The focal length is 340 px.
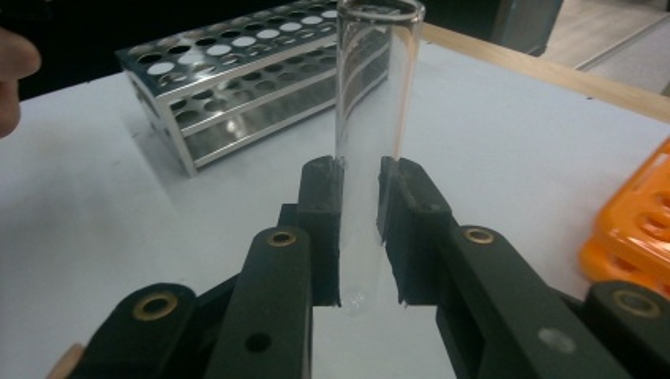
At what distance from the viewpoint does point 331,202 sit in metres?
0.080

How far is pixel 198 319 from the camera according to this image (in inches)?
2.38

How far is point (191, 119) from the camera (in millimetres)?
259

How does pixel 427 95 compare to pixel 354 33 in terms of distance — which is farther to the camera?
pixel 427 95

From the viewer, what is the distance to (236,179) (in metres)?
0.272

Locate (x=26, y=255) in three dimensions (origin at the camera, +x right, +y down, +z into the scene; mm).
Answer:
(-205, 44, 227)

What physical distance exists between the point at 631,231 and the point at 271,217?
20.3 centimetres

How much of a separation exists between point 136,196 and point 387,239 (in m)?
0.238

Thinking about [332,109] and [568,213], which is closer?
[568,213]

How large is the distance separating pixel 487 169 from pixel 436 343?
0.149m

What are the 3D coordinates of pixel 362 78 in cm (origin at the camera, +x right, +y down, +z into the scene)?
(0.5, -2.2, 6.7)

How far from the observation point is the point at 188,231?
0.236 meters

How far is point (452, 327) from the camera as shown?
0.072 metres

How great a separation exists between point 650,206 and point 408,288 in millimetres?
169

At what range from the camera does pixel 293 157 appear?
0.289 meters

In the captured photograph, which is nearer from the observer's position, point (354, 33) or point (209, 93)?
point (354, 33)

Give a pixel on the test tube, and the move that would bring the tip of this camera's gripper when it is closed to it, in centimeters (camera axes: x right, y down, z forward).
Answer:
[372,119], offset (-0.1, -2.1, -4.2)

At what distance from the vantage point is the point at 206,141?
0.275m
